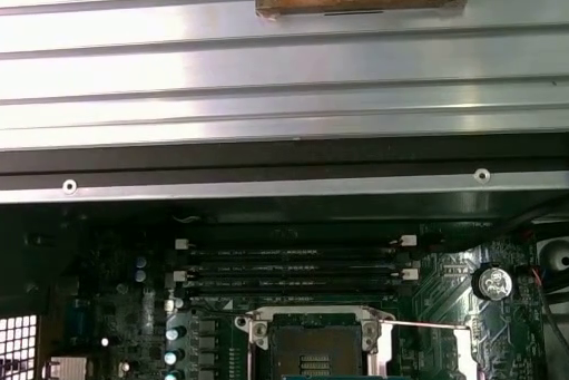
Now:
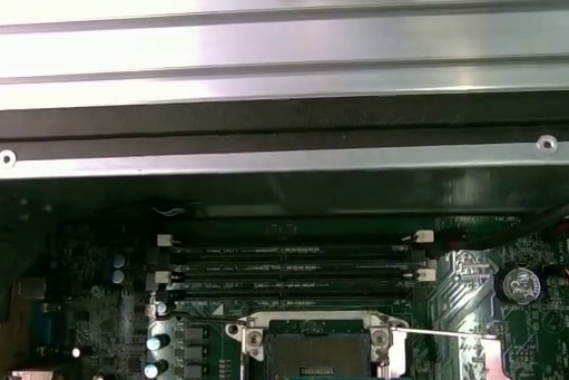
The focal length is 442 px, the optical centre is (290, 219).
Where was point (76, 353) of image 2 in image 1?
[105, 343]
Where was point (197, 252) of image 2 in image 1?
[210, 254]
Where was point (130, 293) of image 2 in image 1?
[151, 290]
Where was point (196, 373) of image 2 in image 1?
[209, 360]
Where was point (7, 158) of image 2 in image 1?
[69, 186]
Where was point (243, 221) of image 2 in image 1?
[250, 226]
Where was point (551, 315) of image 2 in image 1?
[521, 310]
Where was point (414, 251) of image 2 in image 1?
[400, 253]
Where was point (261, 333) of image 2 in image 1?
[265, 325]
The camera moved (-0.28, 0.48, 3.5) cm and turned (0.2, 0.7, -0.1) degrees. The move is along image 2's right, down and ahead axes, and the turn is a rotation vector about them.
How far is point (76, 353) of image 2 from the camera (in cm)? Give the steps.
Same point in image 1: (105, 343)
Lens distortion: small
With the camera's turn undone = (105, 343) rotated by (-0.2, -0.7, 0.1) degrees = (98, 345)
Disparity in x = 98 − 76 = 22 px
Pixels from centre = 98 − 290 = -192 px
Depth = (focal length × move right − pixels from centre × move ahead) / disparity = (442 × (-0.28) − (-192) × 3.5) / 22 = (-123.76 − (-672)) / 22 = 548.24 / 22 = 24.9 cm
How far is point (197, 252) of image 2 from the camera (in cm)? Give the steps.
Same point in image 1: (210, 254)
Lens distortion: small
With the camera's turn undone = (210, 254) rotated by (-0.2, -0.7, 0.1) degrees = (204, 255)
Disparity in x = 204 − 197 = 7 px, too small to triangulate
Estimated depth ≈ 25.8 cm
